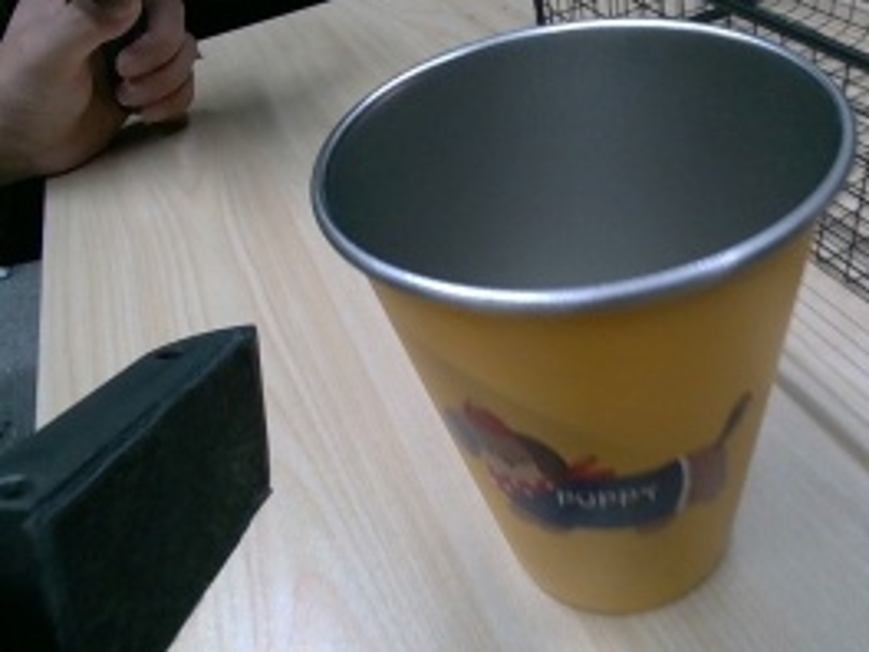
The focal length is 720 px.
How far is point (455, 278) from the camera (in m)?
0.162
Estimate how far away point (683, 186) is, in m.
0.157
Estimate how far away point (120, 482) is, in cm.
6.4
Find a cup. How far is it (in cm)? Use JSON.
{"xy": [600, 311], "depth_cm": 8.6}
